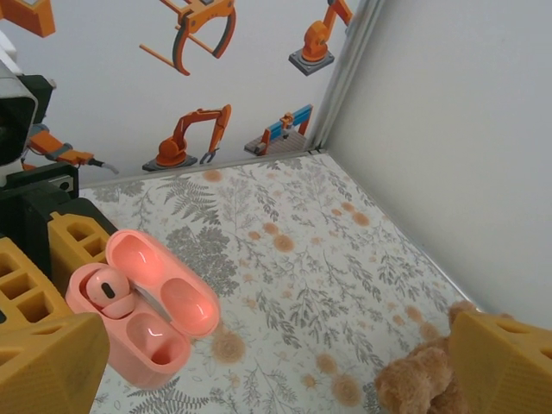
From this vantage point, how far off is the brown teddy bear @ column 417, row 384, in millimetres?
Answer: ~386 mm
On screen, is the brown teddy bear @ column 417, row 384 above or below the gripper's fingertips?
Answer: Below
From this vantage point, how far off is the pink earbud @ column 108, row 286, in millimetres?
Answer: ~140 mm
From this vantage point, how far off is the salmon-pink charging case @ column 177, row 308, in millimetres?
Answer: ~146 mm
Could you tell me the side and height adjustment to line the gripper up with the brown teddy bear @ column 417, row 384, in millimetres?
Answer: Right 160 mm, down 281 mm
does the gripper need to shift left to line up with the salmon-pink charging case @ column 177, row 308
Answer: Yes
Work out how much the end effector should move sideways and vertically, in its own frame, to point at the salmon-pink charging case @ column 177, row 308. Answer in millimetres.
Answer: Left 43 mm, down 32 mm
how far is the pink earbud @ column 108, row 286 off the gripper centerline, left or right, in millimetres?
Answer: Left 71 mm
